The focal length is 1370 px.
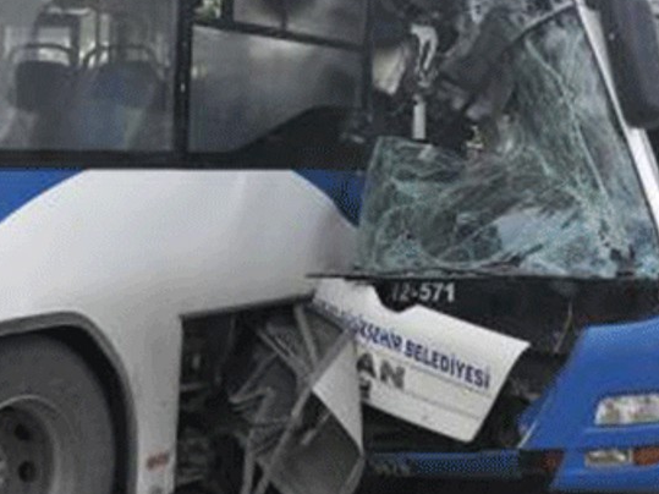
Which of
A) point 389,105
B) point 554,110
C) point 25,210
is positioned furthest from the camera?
point 389,105

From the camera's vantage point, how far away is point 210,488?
605 cm

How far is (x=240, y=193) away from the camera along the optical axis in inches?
234

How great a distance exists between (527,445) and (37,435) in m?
1.83

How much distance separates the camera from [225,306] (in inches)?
229

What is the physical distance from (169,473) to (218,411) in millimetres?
379

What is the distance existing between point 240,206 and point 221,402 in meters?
0.84

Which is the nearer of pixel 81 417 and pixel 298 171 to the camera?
pixel 81 417

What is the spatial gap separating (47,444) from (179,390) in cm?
74

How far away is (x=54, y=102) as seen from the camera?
4.94 meters

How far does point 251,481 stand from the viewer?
18.8 ft

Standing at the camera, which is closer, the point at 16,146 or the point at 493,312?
the point at 16,146

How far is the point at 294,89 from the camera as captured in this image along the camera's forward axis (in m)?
6.30

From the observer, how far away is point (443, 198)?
19.6ft

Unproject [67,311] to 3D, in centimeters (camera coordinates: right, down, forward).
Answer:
(-94, 23, 492)

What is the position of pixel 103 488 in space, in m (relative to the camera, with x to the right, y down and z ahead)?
(-0.85, 0.90, 5.19)

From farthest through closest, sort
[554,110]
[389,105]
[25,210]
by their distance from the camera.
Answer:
[389,105] → [554,110] → [25,210]

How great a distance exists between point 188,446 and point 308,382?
676 millimetres

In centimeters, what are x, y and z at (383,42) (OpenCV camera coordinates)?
(27, -102, 684)

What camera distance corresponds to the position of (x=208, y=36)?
5.72m

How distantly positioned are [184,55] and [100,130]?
0.61 m

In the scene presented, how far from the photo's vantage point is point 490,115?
5.91 m
